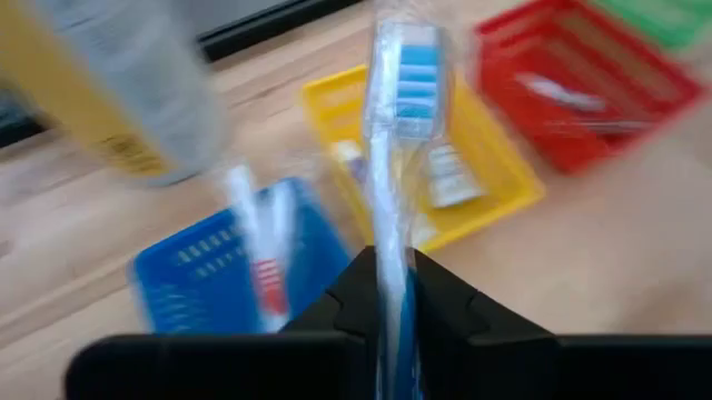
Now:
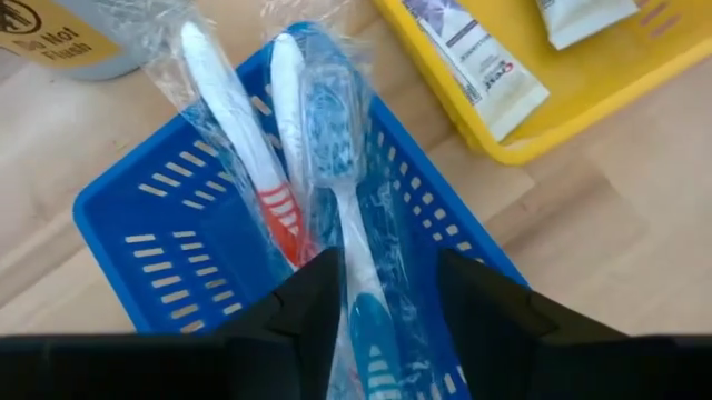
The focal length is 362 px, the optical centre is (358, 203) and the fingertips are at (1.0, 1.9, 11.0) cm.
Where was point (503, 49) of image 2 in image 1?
[413, 204]
